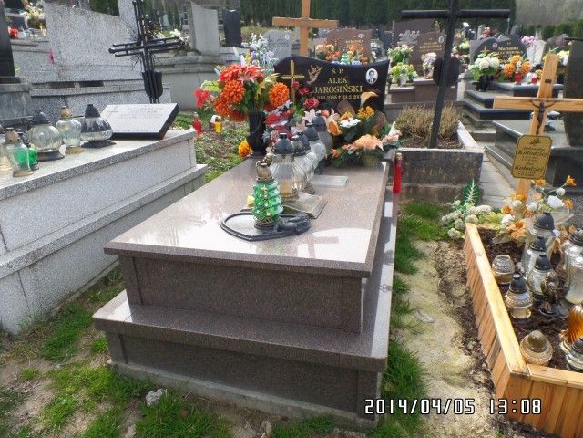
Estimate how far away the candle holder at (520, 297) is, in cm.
169.0
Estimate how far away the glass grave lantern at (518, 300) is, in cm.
169.0
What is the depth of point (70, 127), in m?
2.399
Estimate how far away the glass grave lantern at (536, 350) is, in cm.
160.4
